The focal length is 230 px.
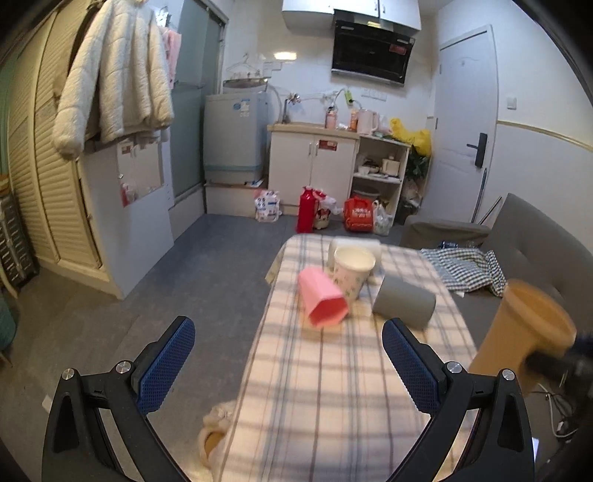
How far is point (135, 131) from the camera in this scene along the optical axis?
72.4 cm

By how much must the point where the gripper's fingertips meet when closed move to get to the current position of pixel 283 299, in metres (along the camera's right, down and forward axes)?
(-0.008, 0.045, 0.269)

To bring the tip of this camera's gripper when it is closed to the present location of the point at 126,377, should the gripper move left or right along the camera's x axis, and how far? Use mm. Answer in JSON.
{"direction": "left", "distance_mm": 57}

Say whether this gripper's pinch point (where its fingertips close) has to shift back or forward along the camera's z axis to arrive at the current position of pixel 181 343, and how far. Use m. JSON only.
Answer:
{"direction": "back", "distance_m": 0.040}

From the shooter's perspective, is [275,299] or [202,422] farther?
[202,422]

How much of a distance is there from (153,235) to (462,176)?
87.32 inches

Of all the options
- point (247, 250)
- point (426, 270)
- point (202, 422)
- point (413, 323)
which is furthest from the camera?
point (247, 250)

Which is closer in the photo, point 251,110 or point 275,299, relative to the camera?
point 275,299

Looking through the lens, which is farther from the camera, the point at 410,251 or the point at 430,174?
the point at 430,174

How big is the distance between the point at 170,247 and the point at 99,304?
0.663m

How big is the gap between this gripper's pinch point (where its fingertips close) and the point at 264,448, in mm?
189

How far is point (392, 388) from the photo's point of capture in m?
0.252

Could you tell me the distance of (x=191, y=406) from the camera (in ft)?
1.985

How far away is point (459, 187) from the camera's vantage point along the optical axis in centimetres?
133.7

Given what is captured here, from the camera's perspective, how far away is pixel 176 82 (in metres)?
1.103

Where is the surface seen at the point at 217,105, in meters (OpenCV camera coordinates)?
(-0.569, -1.197, 1.500)

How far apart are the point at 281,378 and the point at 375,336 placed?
16.8cm

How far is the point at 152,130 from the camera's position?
2.655 feet

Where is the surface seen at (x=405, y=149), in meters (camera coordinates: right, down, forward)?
(1.056, -0.932, 1.704)

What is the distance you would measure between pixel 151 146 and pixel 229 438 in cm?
141.1

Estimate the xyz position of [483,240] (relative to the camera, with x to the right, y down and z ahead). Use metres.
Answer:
(1.117, -0.074, 0.945)

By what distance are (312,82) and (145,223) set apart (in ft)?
6.271

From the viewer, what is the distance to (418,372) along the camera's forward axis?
0.069 m

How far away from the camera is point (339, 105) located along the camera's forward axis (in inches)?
72.16

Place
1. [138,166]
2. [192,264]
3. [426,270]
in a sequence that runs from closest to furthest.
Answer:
[426,270] < [138,166] < [192,264]

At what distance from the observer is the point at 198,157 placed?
174.0 cm

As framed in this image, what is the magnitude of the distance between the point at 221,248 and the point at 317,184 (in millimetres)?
972
